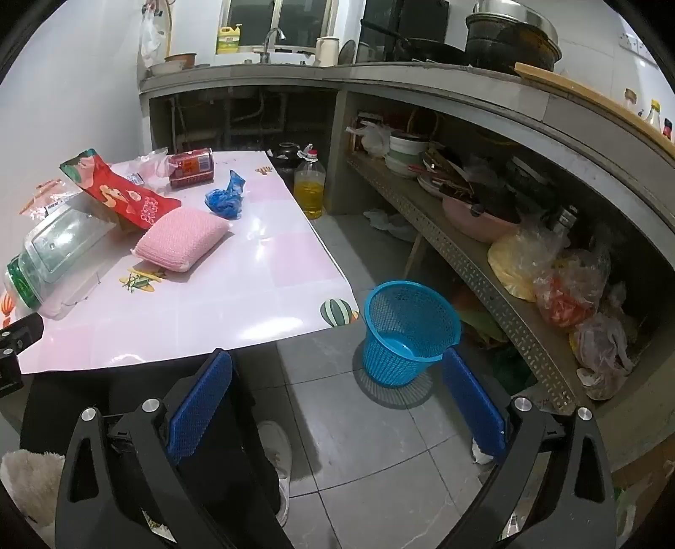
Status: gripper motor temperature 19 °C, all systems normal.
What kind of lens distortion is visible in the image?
Wide-angle, fisheye-like curving

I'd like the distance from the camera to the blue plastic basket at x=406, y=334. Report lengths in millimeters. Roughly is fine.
Approx. 776 mm.

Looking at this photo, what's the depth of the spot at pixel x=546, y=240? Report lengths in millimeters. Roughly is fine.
Approx. 433 mm.

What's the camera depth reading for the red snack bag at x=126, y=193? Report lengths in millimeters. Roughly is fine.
Approx. 269 mm.

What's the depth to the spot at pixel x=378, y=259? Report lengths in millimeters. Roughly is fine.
Approx. 1114 mm.

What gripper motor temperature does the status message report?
19 °C

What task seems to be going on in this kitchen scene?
Someone seems to be using a gripper to tidy up items from the table, perhaps into a bin.

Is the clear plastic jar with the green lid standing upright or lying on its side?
Lying on its side

